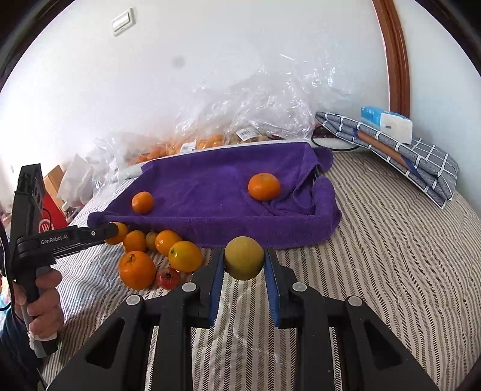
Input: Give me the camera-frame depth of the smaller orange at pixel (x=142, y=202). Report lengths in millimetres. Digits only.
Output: 268
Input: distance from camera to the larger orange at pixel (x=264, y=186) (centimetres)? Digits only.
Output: 22.8
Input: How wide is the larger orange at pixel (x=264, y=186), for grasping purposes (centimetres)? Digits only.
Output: 4.3
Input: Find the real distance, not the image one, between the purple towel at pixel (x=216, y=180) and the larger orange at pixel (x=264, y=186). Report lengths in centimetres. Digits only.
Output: 11.5
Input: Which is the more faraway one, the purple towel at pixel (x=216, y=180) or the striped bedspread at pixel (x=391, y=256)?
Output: purple towel
